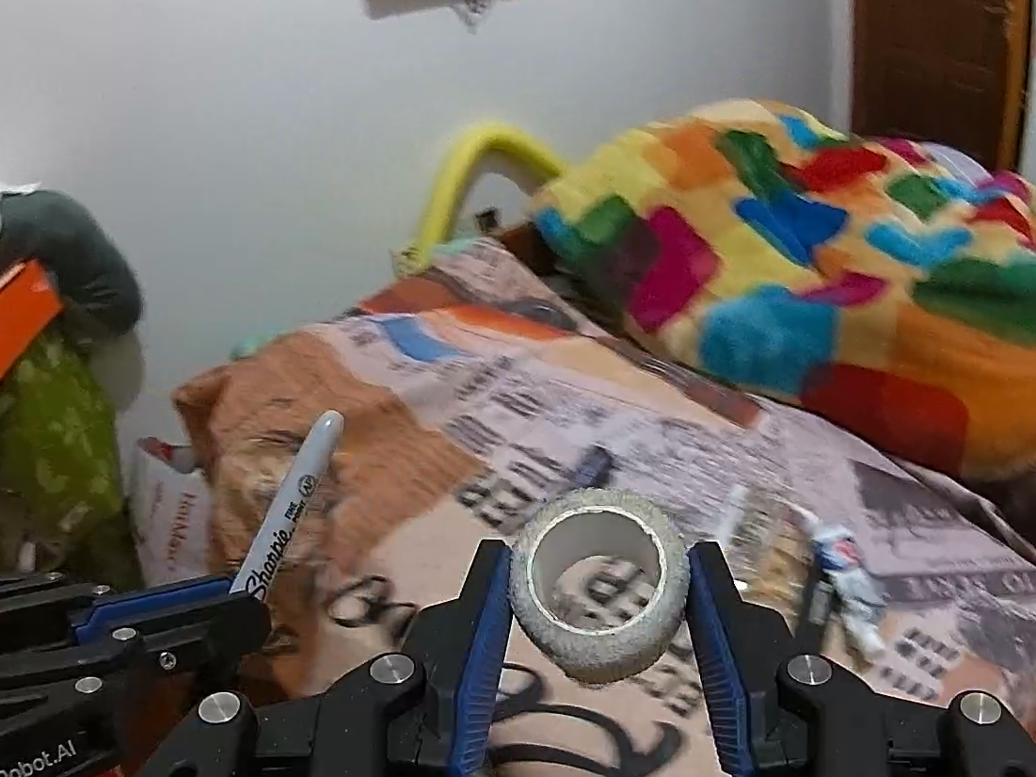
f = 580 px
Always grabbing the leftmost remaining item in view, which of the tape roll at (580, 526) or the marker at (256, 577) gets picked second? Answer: the tape roll
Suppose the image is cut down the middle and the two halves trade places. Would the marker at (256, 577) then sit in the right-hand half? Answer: yes
